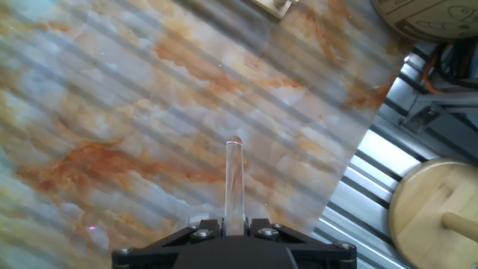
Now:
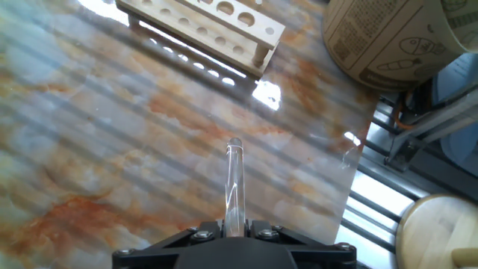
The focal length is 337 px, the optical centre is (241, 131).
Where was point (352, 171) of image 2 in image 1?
[364, 131]
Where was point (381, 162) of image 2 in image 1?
[396, 122]
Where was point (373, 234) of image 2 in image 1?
[370, 191]
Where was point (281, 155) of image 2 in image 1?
[291, 111]
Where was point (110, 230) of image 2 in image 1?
[124, 174]
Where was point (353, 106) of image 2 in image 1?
[381, 58]
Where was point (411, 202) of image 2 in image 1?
[416, 163]
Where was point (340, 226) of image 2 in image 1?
[339, 182]
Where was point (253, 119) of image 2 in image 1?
[267, 71]
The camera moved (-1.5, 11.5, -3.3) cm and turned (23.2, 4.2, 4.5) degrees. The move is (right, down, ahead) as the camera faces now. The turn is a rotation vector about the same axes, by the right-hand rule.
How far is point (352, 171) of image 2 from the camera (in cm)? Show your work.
Same point in image 1: (364, 131)
Lens distortion: small
With the camera's turn undone = (364, 131) rotated by (-23.2, -4.2, -4.5) degrees = (350, 264)
Disparity in y = 264 - 171 = 93 px
Pixels from centre = 264 - 131 = 133 px
Depth = (focal length · move down - pixels from centre · move ahead) / disparity = (337 · 11.5 - 133 · (-3.3)) / 93 = (3875.5 - (-438.9)) / 93 = 4314.4 / 93 = 46.4 cm
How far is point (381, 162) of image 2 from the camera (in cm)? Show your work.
Same point in image 1: (396, 122)
Lens distortion: small
With the camera's turn undone = (396, 122) rotated by (-23.2, -4.2, -4.5) degrees = (380, 251)
Disparity in y = 251 - 162 = 89 px
Pixels from centre = 251 - 131 = 120 px
Depth = (focal length · move down - pixels from centre · move ahead) / disparity = (337 · 11.5 - 120 · (-3.3)) / 89 = (3875.5 - (-396)) / 89 = 4271.5 / 89 = 48.0 cm
